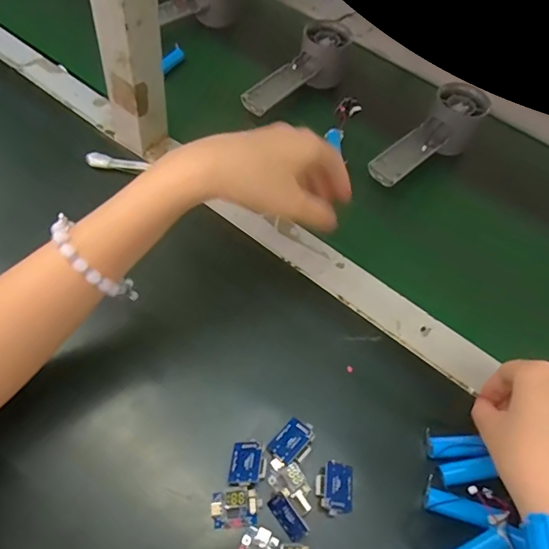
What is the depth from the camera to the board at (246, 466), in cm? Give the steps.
Edge pixels: (247, 441), (247, 486)
True size across the view ≈ 3.1 cm
Apparent size = 486 − 441 = 45 px
Focal length ≈ 460 px
Distance from the camera = focal length × true size ÷ apparent size = 460 × 3.1 ÷ 45 = 31.7 cm
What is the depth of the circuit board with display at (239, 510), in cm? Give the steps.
Edge pixels: (210, 505), (261, 505)
True size across the view ≈ 3.3 cm
Apparent size = 261 − 210 = 51 px
Distance from the camera = focal length × true size ÷ apparent size = 460 × 3.3 ÷ 51 = 29.8 cm
